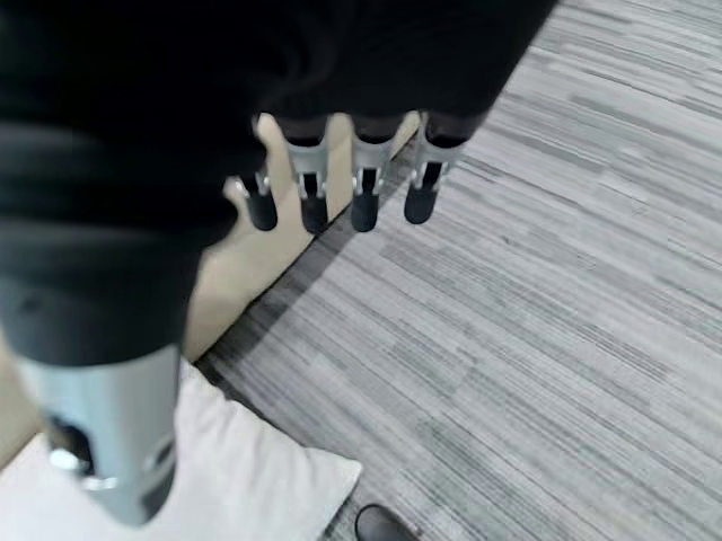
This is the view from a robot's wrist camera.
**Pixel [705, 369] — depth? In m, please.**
0.548m.

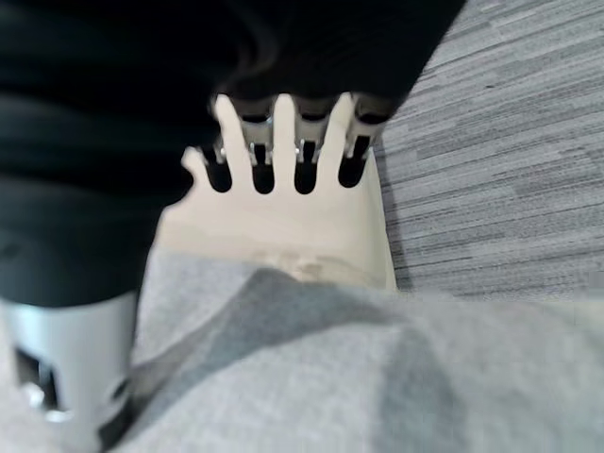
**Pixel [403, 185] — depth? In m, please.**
0.660m.

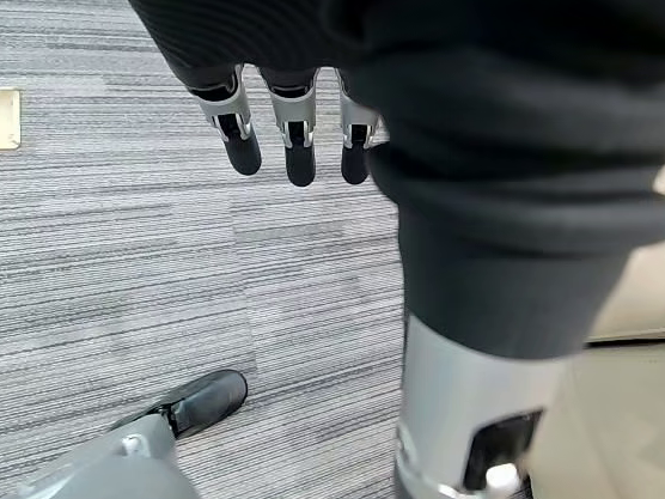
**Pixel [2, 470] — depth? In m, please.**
0.448m.

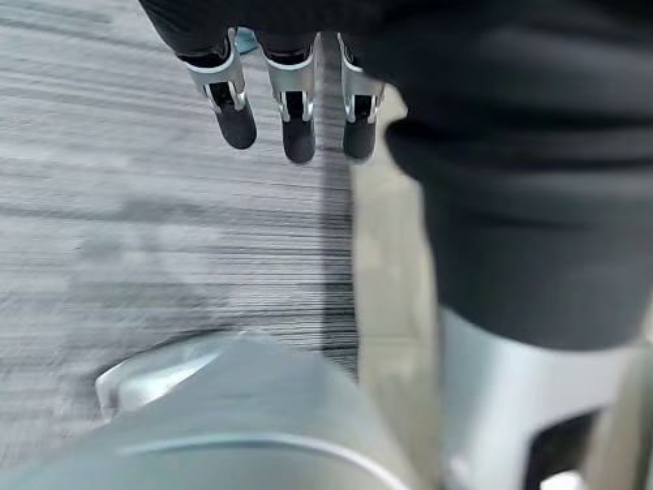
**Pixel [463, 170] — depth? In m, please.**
0.068m.

